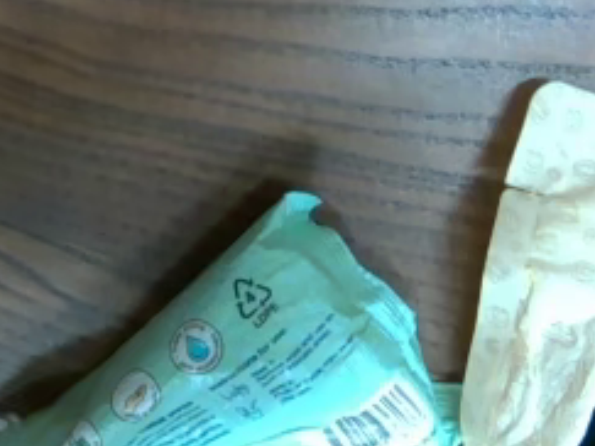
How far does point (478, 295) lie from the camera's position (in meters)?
0.219

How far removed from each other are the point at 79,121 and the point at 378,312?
0.297 feet

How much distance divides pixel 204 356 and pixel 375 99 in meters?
0.076

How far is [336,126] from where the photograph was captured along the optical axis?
205 mm

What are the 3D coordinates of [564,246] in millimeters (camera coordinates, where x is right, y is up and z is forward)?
(58, -5, 187)

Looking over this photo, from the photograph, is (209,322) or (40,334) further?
(40,334)

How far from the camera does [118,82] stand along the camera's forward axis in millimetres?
200

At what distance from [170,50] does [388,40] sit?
55mm

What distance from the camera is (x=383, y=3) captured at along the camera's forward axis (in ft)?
0.646

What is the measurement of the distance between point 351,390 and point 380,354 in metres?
0.011

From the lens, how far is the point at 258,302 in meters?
0.189

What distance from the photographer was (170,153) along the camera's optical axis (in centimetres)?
20.5

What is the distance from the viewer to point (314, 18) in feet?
0.647

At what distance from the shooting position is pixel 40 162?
0.205 m

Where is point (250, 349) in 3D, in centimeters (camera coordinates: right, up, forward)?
(-1.2, -2.9, 19.0)

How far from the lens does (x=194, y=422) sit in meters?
0.196

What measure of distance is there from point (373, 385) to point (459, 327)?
3.3 centimetres

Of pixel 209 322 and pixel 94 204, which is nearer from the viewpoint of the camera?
pixel 209 322

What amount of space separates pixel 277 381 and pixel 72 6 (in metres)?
0.106

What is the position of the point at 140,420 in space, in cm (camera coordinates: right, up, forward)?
(-3.8, -4.7, 19.3)
